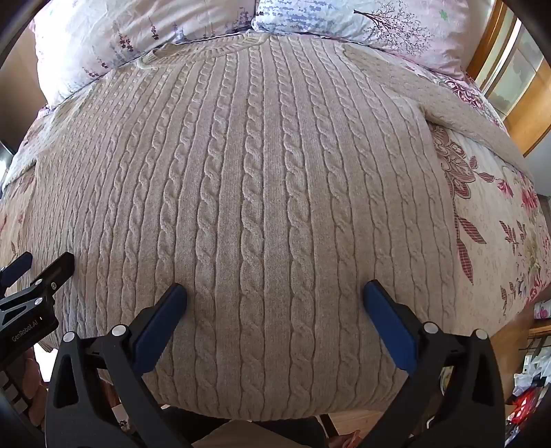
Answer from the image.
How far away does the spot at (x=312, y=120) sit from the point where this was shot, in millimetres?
147
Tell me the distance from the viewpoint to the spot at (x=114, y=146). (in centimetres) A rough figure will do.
15
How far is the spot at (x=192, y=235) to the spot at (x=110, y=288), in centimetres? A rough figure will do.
7
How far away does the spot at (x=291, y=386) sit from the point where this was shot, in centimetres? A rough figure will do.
9
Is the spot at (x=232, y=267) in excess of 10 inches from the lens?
no
